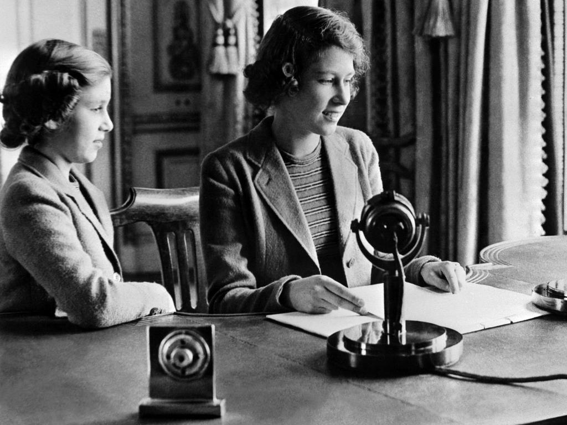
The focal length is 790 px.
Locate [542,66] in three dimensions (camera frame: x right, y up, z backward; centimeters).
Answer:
(98, 55, -299)

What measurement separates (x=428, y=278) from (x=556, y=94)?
5.00 feet

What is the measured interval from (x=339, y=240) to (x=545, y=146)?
1315 millimetres

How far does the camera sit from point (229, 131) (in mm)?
4410

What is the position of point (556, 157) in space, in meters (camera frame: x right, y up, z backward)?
(1.03, 0.21, -2.98)

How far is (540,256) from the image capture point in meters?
2.16

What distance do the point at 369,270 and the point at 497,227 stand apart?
108 cm

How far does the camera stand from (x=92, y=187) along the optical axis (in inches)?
72.7

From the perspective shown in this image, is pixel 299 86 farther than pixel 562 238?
No

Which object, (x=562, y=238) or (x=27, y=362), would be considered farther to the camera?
(x=562, y=238)

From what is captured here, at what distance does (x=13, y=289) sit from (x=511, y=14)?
7.02ft

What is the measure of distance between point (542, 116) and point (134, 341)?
2.10 meters

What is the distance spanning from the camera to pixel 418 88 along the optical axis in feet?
11.1

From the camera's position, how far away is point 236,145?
81.9 inches

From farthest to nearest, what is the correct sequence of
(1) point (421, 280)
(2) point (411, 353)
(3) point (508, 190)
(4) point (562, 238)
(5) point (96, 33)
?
(5) point (96, 33)
(3) point (508, 190)
(4) point (562, 238)
(1) point (421, 280)
(2) point (411, 353)

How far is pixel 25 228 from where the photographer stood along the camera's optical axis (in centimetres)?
152

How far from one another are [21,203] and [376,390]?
808 mm

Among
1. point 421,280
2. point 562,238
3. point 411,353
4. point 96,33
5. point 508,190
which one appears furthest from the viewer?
point 96,33

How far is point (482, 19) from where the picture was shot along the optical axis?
300 centimetres

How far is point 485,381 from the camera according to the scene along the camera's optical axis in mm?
1161

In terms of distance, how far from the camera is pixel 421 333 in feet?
4.22

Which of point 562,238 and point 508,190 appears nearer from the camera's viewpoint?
point 562,238

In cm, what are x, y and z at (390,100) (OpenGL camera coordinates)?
(49, 51, -359)
